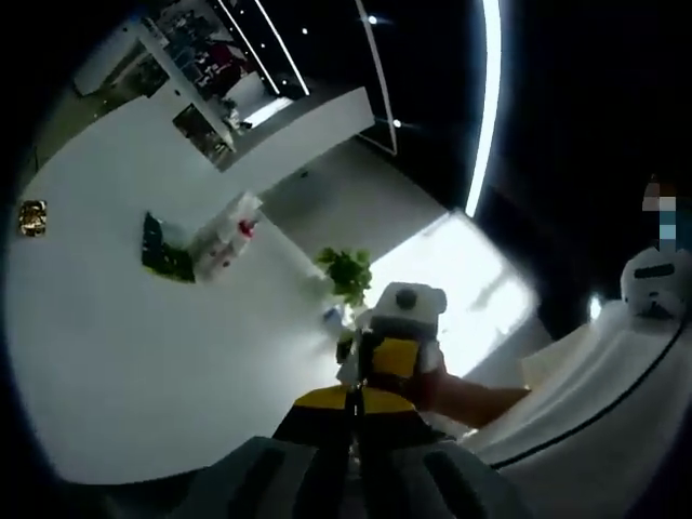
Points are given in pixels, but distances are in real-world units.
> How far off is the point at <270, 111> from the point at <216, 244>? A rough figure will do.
5.82 m
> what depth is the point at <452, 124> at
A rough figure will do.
2.06 m
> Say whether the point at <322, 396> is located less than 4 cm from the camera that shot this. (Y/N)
N
